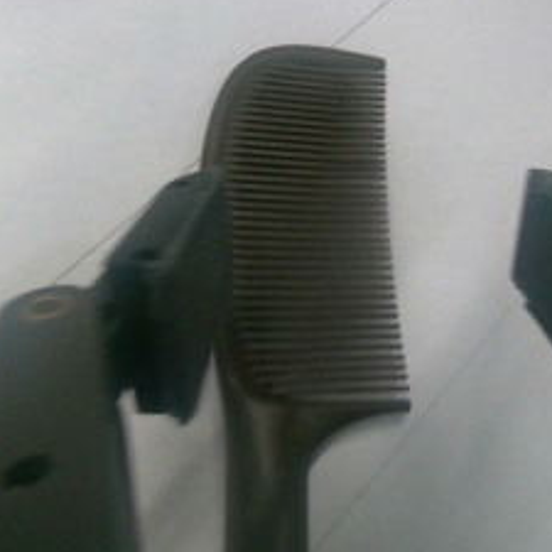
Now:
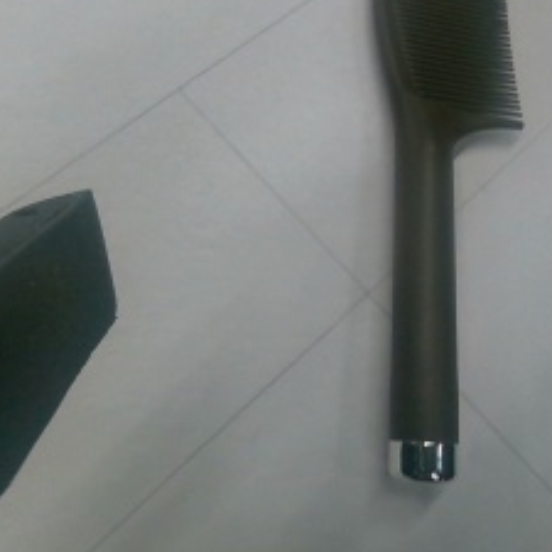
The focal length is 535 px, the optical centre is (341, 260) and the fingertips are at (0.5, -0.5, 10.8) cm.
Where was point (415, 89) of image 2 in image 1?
[259, 389]
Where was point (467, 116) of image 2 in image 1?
[329, 411]
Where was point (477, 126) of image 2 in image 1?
[343, 421]
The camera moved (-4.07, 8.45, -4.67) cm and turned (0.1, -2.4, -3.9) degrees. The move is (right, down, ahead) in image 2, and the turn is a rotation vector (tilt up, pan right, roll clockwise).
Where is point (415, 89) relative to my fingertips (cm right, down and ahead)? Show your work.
Match in image 1: (259, 389)
Lens distortion: small
With the camera's turn undone = (259, 389) rotated by (-0.1, 2.4, 3.9) degrees = (273, 384)
Shift in y = 384 - 89 = 295 px
Pixels from centre = 384 - 260 = 124 px
Depth = (focal length · move down - pixels from centre · move ahead) / shift = (535 · 8.45 - 124 · (-4.67)) / 295 = (4520.75 - (-579.08)) / 295 = 5099.83 / 295 = 17.3 cm
Right of the camera = (x - centre x) · depth / focal length = (415 - 341) · 17.3 / 535 = 2.4 cm
Down from the camera = (y - centre y) · depth / focal length = (89 - 260) · 17.3 / 535 = -5.5 cm
From the fingertips = (right, down, depth) - fingertips = (2.4, -5.5, 17.3) - (0.5, -0.5, 10.8) = (1.9, -5.0, 6.5) cm
Between the fingers? no
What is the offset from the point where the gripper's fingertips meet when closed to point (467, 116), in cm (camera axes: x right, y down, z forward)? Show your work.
Match in image 1: (329, 411)
Lens distortion: small
With the camera's turn undone = (329, 411) rotated by (-0.1, 2.4, 3.9) degrees = (341, 412)
Shift in y = 412 - 116 = 296 px
Pixels from centre = 412 - 260 = 152 px
Depth = (focal length · move down - pixels from centre · move ahead) / shift = (535 · 8.45 - 152 · (-4.67)) / 296 = (4520.75 - (-709.84)) / 296 = 5230.59 / 296 = 17.7 cm
Right of the camera = (x - centre x) · depth / focal length = (467 - 341) · 17.7 / 535 = 4.2 cm
Down from the camera = (y - centre y) · depth / focal length = (116 - 260) · 17.7 / 535 = -4.8 cm
From the fingertips = (right, down, depth) - fingertips = (4.2, -4.8, 17.7) - (0.5, -0.5, 10.8) = (3.7, -4.3, 6.9) cm
Between the fingers? no
